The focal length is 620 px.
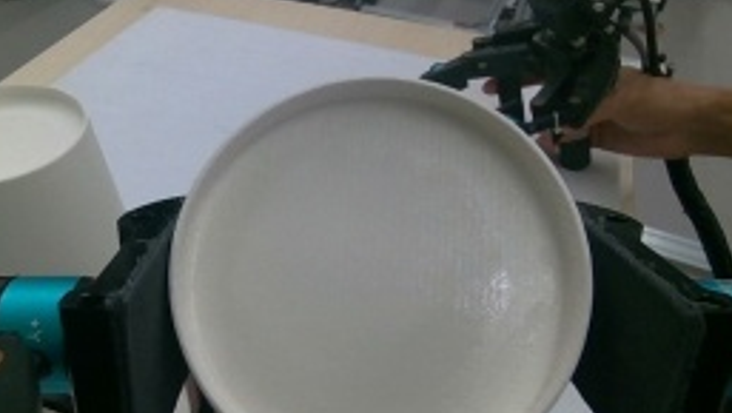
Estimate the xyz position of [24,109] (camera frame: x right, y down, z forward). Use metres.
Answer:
(-0.108, -0.031, 0.187)

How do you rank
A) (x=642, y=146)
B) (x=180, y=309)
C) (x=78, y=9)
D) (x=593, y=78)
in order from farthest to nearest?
(x=78, y=9) → (x=642, y=146) → (x=593, y=78) → (x=180, y=309)

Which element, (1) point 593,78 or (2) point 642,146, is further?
(2) point 642,146

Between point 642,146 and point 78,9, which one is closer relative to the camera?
point 642,146

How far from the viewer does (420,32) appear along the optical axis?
710mm

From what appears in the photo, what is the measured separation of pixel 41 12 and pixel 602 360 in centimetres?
236.6

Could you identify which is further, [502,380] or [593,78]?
[593,78]

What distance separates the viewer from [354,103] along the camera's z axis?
9.3 centimetres

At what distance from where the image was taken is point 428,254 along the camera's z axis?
90mm

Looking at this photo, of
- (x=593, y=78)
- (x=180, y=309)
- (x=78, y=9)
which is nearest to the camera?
(x=180, y=309)

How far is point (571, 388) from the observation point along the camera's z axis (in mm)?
357

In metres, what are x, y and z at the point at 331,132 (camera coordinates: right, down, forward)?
(-0.005, -0.011, 0.093)

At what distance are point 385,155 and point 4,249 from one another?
0.445 feet

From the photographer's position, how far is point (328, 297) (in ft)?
0.288

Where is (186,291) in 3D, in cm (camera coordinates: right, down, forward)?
(-2.5, 1.2, 8.5)

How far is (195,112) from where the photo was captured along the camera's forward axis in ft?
1.774

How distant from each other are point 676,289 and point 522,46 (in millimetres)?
415

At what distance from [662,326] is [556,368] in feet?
0.046

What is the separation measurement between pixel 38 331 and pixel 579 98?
0.383 meters

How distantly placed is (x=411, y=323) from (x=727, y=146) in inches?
17.85

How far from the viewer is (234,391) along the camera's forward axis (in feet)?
0.273

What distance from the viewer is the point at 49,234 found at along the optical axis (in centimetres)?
17.6

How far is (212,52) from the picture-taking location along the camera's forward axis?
62.3 cm
